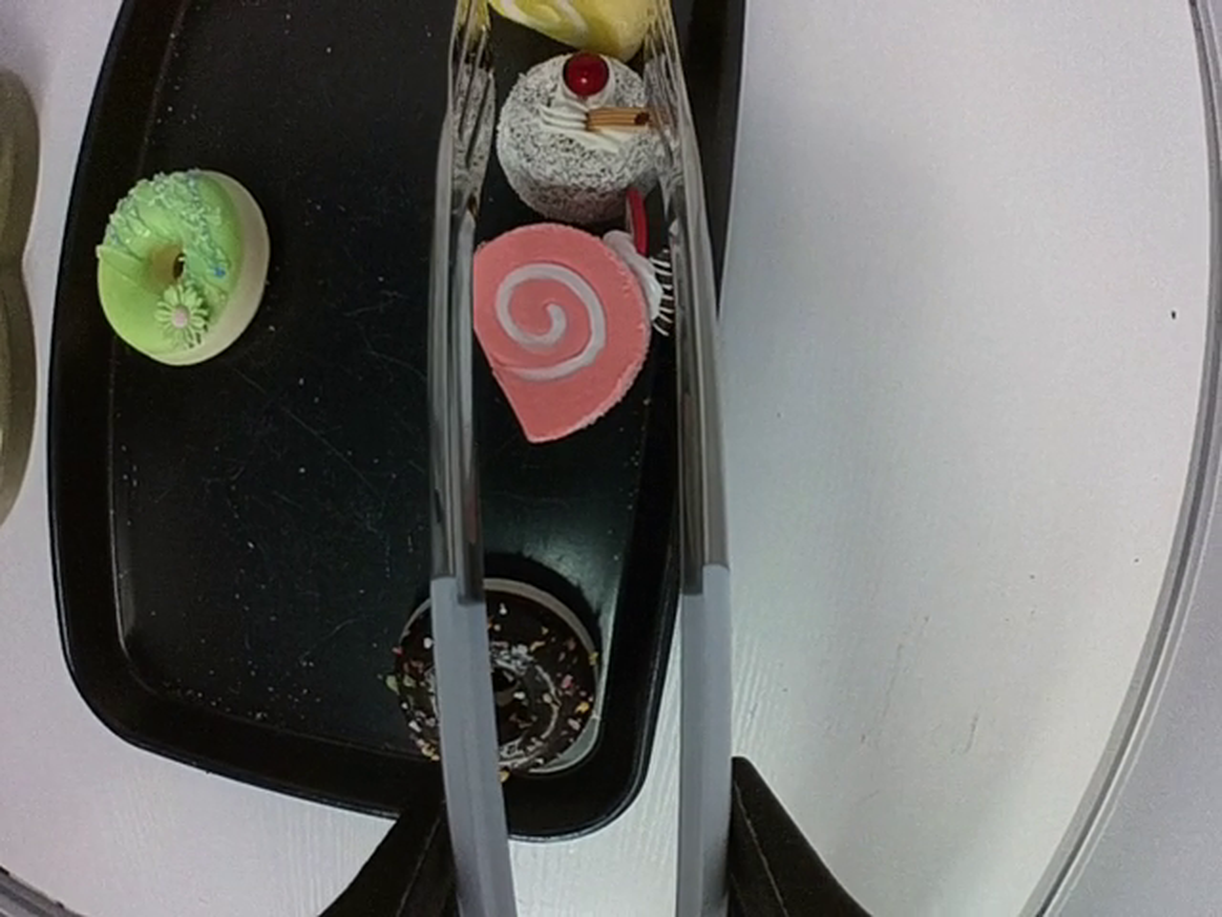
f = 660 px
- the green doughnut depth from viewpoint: 7.6in
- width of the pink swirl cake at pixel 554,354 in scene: 1.8in
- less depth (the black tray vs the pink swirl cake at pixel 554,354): The pink swirl cake
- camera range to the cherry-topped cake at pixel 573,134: 6.8in
